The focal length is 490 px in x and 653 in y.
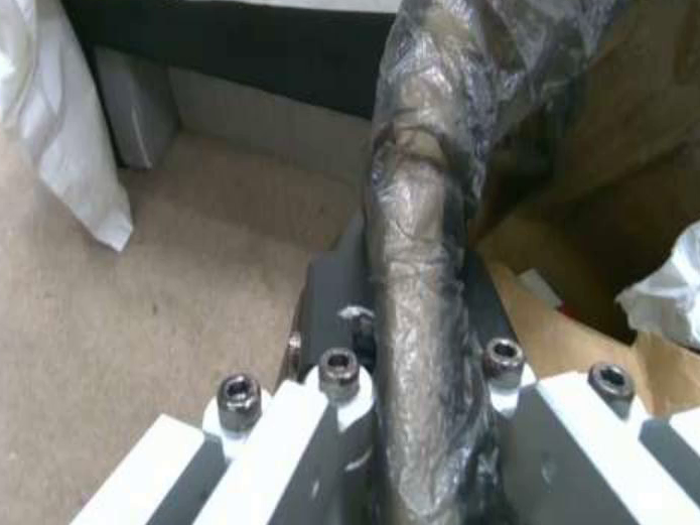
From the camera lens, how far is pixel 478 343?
0.11 m

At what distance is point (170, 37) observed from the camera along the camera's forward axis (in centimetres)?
54.8

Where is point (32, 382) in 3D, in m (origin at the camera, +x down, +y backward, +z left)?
(0.102, -0.538, 0.359)

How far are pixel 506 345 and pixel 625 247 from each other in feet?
0.49

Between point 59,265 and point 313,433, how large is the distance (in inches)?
26.03

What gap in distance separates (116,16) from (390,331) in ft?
1.90

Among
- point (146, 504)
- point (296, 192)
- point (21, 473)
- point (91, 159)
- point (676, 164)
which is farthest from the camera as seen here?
point (296, 192)

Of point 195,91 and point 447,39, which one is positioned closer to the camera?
point 447,39

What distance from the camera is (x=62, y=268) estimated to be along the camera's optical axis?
62.4 centimetres

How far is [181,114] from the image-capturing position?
0.75m

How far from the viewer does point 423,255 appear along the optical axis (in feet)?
0.35

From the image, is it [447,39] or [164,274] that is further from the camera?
[164,274]

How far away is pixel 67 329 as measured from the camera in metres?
0.57

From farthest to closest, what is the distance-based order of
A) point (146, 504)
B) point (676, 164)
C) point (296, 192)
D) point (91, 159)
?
1. point (296, 192)
2. point (91, 159)
3. point (676, 164)
4. point (146, 504)

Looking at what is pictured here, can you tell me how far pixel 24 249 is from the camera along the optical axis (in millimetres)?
640

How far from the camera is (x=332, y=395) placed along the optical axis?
9.6 cm

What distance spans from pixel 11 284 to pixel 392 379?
679mm

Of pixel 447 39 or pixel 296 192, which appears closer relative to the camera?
pixel 447 39

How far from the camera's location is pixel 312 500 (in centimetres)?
8.4

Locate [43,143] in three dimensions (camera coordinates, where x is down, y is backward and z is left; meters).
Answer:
(-0.101, -0.533, 0.345)

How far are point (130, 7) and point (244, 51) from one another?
0.14 metres

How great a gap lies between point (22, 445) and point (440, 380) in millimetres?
555

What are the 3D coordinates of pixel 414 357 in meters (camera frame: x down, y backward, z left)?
(0.014, -0.098, -0.013)
